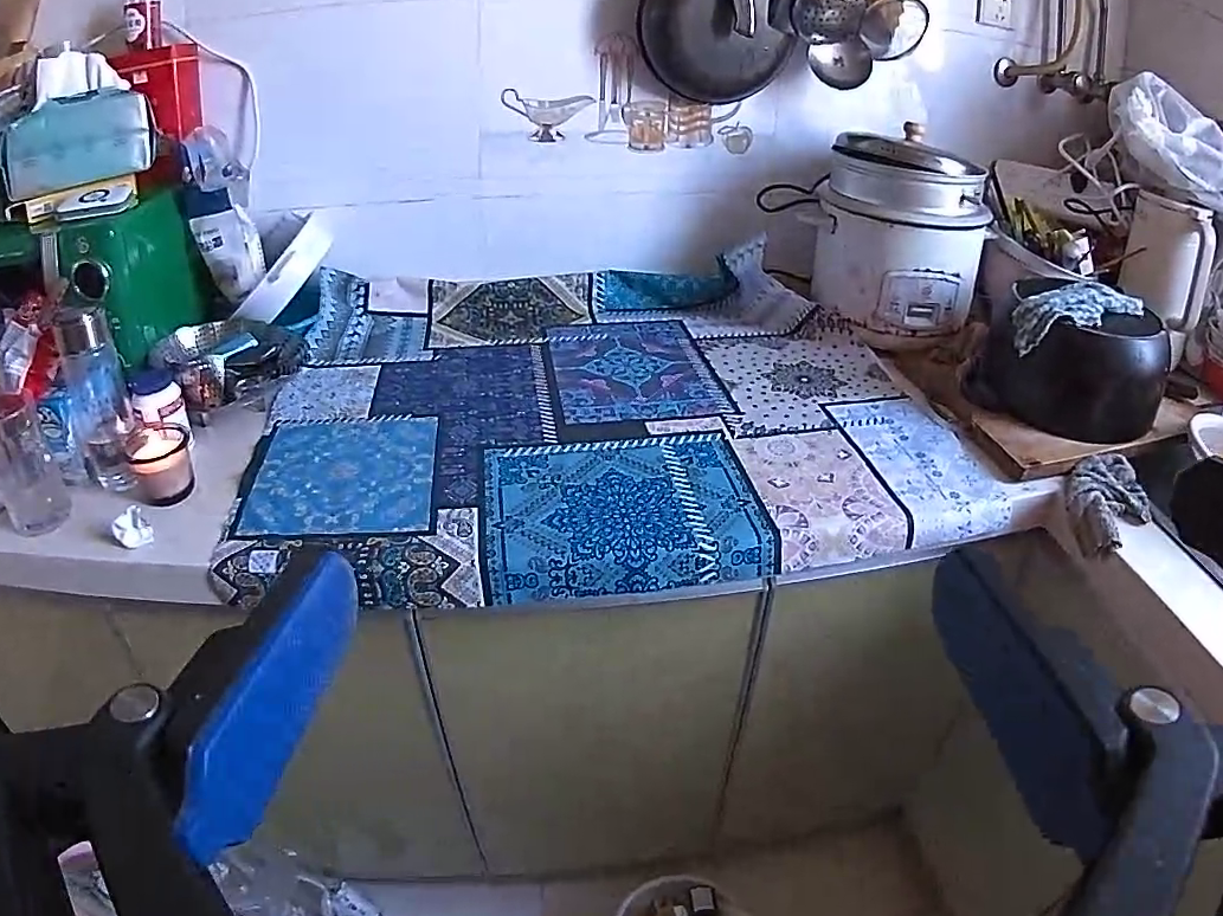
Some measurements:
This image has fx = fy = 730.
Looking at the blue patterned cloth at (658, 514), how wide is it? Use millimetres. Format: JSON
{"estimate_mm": 255}

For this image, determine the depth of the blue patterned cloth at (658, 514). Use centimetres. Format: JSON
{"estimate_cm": 65.0}

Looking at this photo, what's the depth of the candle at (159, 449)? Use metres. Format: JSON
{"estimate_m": 0.588}

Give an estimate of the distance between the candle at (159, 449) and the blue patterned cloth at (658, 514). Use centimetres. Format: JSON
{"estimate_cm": 49.0}

